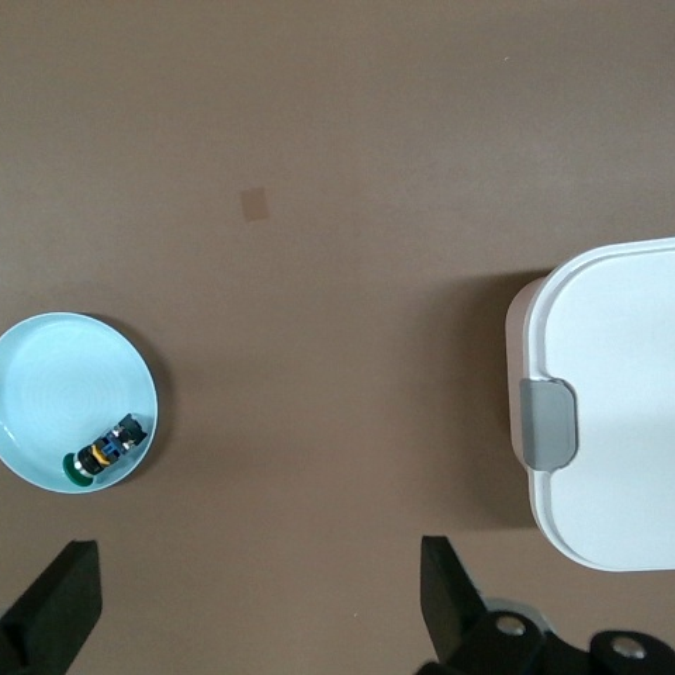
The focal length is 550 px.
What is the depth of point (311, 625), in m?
0.576
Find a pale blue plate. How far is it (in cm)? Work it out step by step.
Pixel: (61, 376)
Edge pixels: (1, 337), (132, 468)
Span in pixels = √((132 - 1)² + (468 - 337)²) = 185 px
Actual span ≈ 18.6 cm
Distance = focal length × actual span / span in pixels = 550 × 18.6 / 185 = 55.3 cm
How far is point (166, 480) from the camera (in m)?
0.564
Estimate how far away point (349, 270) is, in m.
0.524
